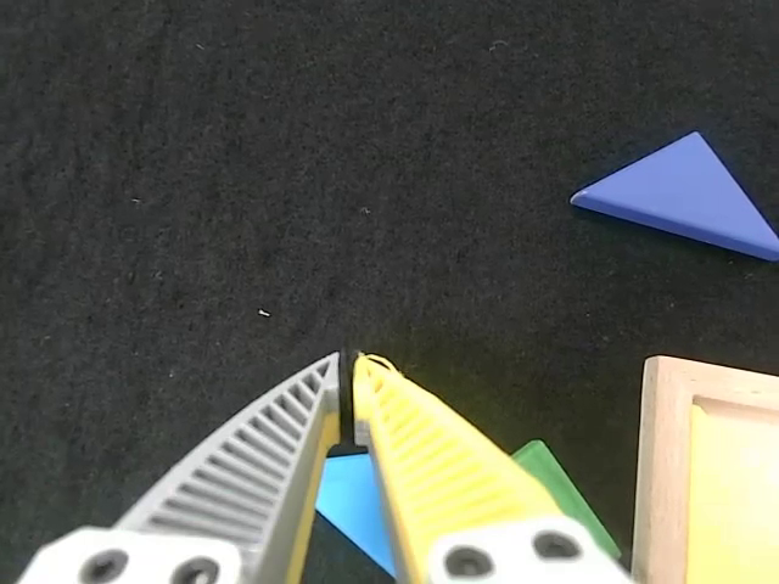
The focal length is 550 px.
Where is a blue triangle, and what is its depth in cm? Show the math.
Location: (688, 196)
Edge pixels: (673, 234), (701, 136)
Apparent span = √((701 − 673)² + (234 − 136)²) = 102 px
True span ≈ 3.2 cm
Depth = focal length × true span ÷ apparent span = 550 × 3.2 ÷ 102 = 17.3 cm
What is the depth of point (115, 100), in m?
0.182
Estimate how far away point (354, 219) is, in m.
0.174
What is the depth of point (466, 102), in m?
0.187
